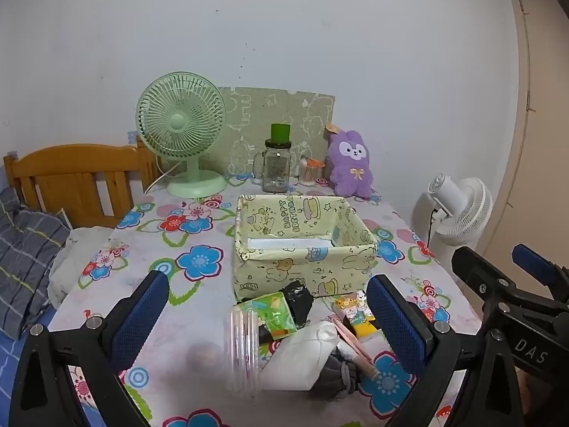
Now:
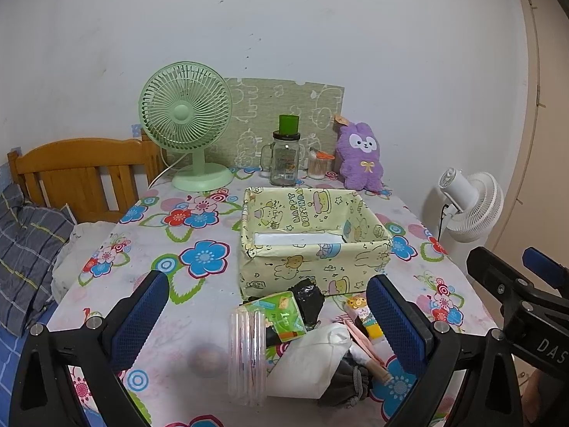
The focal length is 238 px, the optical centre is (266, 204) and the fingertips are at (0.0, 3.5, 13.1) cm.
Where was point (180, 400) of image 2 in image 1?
[179, 395]
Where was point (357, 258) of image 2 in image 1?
[344, 262]
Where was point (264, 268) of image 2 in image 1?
[257, 270]
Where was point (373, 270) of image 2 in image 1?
[360, 272]
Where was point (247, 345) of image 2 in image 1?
[241, 342]
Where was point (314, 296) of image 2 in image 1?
[304, 297]
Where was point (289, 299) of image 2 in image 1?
[280, 299]
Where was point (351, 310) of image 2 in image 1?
[339, 310]
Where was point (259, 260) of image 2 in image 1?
[251, 263]
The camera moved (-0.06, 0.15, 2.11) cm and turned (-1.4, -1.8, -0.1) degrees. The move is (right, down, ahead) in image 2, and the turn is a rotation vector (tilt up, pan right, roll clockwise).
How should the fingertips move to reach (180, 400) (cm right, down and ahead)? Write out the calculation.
Same point in image 1: (179, 395)
Lens distortion: too large to triangulate
Depth by eye ≈ 17.5 cm
Right of the camera ≈ -9.1 cm
Down from the camera ≈ 20.6 cm
Offset = (right, down, depth) - fingertips = (-9.1, 20.6, 17.5) - (0.0, 3.5, 13.1) = (-9.1, 17.1, 4.4) cm
Would the fingertips close on that exact spot? no
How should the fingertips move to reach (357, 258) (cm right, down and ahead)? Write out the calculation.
Same point in image 1: (344, 262)
Lens distortion: small
Without the rotation = (344, 262) rotated by (1.4, 1.8, 0.1) degrees = (352, 257)
Parallax in x = 352 - 357 = -5 px, too small to triangulate
Depth by eye ≈ 28.4 cm
Right of the camera ≈ 11.6 cm
Down from the camera ≈ 6.9 cm
Offset = (right, down, depth) - fingertips = (11.6, 6.9, 28.4) - (0.0, 3.5, 13.1) = (11.6, 3.4, 15.3) cm
Would the fingertips close on that exact spot? no
